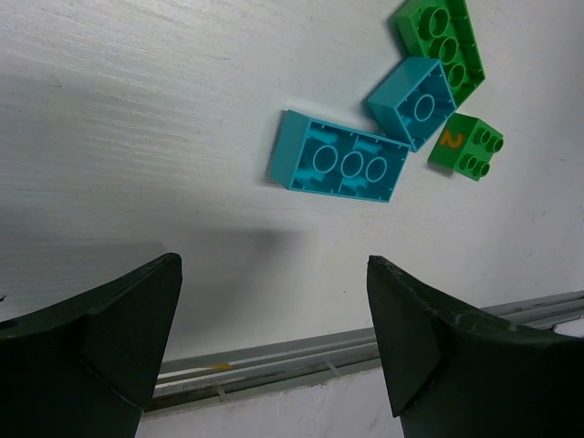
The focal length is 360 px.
- If the goal is to get the green brick located at <444, 41> farther from the photo's vertical midline, should I tap its right or left side?
= left
- Which way should the gripper drift, right or left, to steer clear of the small cyan brick located at <412, 102>?
= left
- Passing an item from the spot of the green brick located at <444, 41> to the spot of the long cyan brick located at <339, 167>, which image direction does it move: left or right?
= left
- To reach the small cyan brick located at <412, 102> from the image centre, should the gripper move towards or away from the image's right edge?
= towards
